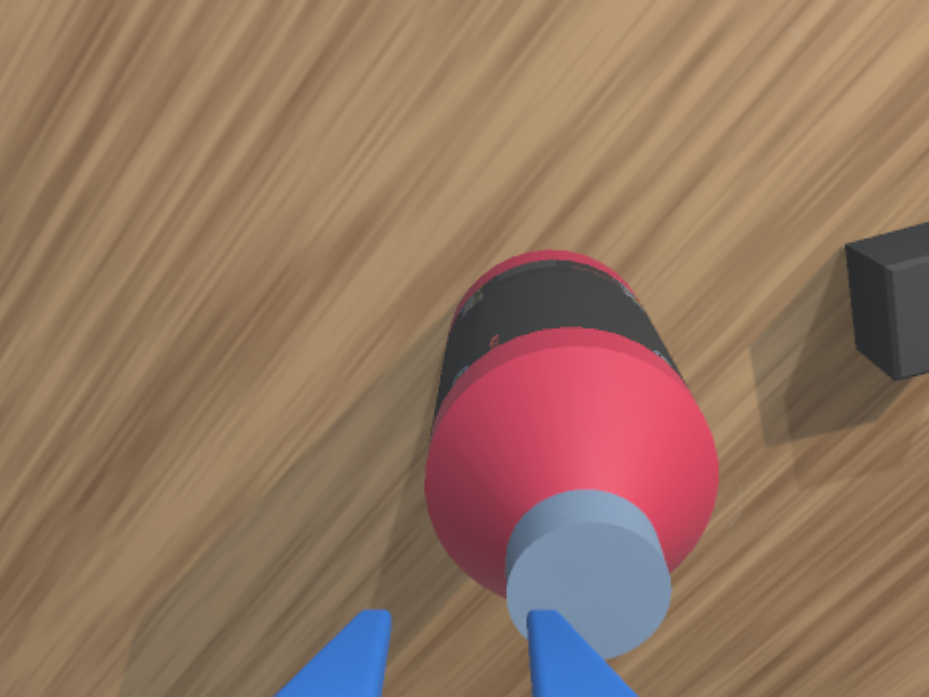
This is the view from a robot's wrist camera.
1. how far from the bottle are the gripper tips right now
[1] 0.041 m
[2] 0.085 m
[1] 0.041 m
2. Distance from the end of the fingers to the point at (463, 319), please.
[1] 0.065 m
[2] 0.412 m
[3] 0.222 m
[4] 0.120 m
[4] 0.120 m
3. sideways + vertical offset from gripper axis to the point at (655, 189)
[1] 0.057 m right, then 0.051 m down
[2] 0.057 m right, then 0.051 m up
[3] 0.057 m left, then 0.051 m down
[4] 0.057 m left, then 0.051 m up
[2] 0.057 m right, then 0.051 m up
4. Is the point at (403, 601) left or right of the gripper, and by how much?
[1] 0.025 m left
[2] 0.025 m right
[1] 0.025 m left
